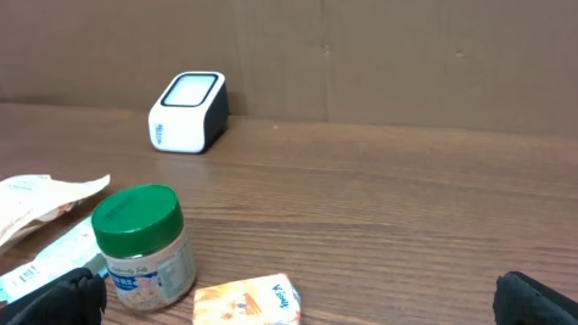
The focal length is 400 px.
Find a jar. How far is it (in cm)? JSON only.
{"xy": [141, 233], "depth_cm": 28.7}
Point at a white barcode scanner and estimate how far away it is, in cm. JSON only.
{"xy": [190, 111], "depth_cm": 55.8}
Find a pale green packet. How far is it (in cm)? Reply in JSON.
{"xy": [71, 255], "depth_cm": 35.4}
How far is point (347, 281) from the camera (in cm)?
33.8
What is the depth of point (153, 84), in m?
0.74
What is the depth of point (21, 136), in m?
0.68
